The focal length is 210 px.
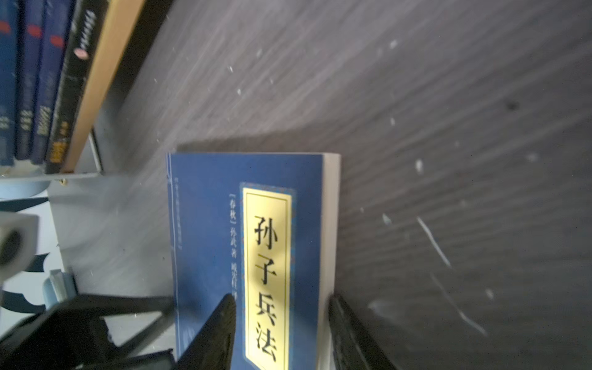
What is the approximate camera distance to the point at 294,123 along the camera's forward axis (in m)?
0.10

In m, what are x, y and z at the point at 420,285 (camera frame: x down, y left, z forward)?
(0.034, -0.050, 0.075)

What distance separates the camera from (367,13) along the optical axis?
7.7 centimetres

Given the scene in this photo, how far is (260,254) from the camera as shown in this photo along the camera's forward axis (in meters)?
0.10

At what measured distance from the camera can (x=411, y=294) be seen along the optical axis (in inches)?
3.04

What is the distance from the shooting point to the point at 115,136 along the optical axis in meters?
0.23

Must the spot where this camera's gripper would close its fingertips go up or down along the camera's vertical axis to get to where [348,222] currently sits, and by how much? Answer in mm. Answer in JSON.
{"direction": "up", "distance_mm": 36}

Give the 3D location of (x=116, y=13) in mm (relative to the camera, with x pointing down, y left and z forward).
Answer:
(-97, 99, 124)

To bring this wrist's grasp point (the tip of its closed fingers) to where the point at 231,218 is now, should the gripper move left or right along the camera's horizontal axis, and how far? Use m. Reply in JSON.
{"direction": "left", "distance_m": 0.027}

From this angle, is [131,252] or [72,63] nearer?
[72,63]

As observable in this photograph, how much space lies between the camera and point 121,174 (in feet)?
0.76

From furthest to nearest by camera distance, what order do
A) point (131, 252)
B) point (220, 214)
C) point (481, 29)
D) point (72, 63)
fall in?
point (131, 252) > point (72, 63) > point (220, 214) > point (481, 29)

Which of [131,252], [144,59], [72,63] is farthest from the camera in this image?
[131,252]

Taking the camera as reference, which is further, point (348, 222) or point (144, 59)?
point (144, 59)

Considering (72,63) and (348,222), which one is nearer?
(348,222)

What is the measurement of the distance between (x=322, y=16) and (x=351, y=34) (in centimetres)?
1.6

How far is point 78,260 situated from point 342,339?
536 mm

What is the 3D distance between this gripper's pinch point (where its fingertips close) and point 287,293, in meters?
0.006

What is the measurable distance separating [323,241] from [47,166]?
0.29m

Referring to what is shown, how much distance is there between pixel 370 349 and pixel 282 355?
2.07 inches

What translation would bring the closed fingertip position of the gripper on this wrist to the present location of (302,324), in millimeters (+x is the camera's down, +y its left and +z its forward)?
(6, -10, -3)

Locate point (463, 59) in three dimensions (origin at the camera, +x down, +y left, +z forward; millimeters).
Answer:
(-36, -55, 63)

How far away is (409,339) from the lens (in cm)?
7.9

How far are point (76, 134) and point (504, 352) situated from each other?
30.7 cm

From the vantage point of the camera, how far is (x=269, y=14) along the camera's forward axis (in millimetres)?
102

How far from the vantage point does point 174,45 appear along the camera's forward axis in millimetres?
150

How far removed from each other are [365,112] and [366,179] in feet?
0.08
